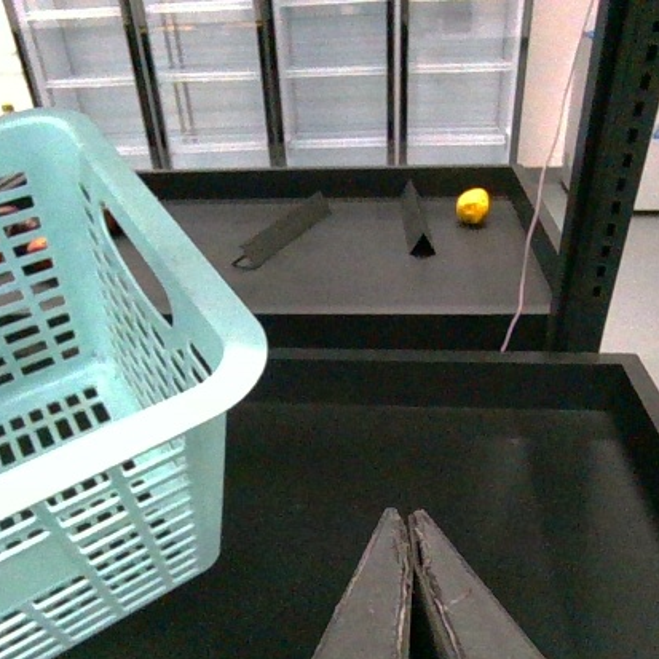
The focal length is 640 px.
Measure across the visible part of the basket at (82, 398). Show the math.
Physical size ≈ 31.4 cm
Edges: (55, 112), (55, 656)
Size in pixels = 656 - 112 = 544 px
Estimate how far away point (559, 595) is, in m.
0.56
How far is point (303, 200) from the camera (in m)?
1.49
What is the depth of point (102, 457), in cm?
21.4
